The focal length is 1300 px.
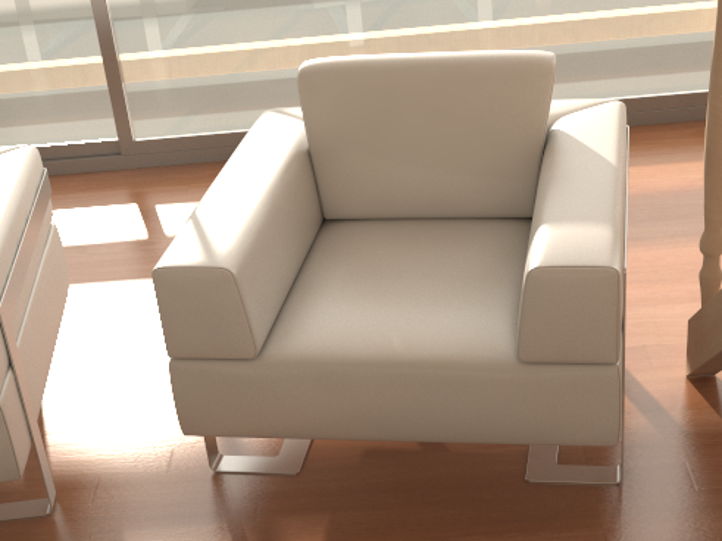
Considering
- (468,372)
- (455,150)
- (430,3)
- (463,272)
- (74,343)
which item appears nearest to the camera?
(468,372)

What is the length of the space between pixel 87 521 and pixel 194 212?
696 millimetres

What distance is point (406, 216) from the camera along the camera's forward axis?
3016mm

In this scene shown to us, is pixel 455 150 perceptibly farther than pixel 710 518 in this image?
Yes

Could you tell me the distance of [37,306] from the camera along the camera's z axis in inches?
115

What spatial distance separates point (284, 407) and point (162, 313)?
0.99 feet

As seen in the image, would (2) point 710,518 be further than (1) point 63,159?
No

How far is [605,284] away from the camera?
2331 mm

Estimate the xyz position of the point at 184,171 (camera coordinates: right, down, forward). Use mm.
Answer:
(-604, -337, 4509)

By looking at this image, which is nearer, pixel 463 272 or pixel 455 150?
pixel 463 272

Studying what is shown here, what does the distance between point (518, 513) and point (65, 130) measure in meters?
2.53

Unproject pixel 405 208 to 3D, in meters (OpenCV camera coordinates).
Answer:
(0.10, -0.14, 3.00)

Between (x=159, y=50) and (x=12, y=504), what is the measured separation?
2004 millimetres

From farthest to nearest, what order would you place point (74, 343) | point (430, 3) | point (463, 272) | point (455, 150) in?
1. point (430, 3)
2. point (74, 343)
3. point (455, 150)
4. point (463, 272)

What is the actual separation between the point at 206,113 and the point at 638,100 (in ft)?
4.79

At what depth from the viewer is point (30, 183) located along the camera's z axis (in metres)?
3.04

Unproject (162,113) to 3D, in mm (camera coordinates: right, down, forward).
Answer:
(-673, -528, 4489)

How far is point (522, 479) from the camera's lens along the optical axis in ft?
8.98

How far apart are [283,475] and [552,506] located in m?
0.59

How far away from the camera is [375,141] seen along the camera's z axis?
117 inches

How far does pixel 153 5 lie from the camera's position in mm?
4330

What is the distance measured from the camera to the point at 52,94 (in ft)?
14.7

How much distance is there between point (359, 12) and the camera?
4.33 m
